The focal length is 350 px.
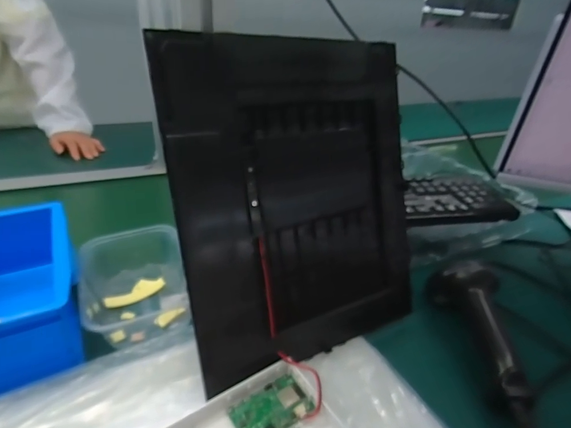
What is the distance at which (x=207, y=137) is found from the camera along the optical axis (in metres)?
0.276

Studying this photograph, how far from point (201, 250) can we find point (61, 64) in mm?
846

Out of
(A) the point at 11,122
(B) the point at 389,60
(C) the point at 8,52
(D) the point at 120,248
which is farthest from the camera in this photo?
(A) the point at 11,122

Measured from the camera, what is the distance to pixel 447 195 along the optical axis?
54.3 cm

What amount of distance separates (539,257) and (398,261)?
284 millimetres

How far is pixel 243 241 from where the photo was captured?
0.988 feet

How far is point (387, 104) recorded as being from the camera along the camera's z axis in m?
0.376

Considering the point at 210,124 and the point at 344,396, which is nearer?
the point at 210,124

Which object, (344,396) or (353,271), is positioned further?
(353,271)

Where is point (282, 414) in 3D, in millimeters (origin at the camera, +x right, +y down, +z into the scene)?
(-3, 170, 300)

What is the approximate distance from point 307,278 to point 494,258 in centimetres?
37.6

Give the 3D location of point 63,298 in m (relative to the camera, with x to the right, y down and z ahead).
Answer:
(-0.192, 0.073, 0.308)

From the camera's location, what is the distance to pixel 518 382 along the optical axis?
1.043 ft

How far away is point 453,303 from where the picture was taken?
413 millimetres

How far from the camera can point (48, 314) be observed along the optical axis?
299mm

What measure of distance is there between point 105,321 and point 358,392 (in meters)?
0.273

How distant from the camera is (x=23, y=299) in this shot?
43.2 cm

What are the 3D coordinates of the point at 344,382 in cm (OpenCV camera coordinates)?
(5.5, 15.9, 33.5)

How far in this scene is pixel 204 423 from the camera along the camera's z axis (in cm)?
29.4

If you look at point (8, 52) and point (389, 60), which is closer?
point (389, 60)

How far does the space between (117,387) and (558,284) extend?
21.94 inches

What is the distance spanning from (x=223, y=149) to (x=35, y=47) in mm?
830

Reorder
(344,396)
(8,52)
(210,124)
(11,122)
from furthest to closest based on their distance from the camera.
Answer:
(11,122) > (8,52) > (344,396) > (210,124)
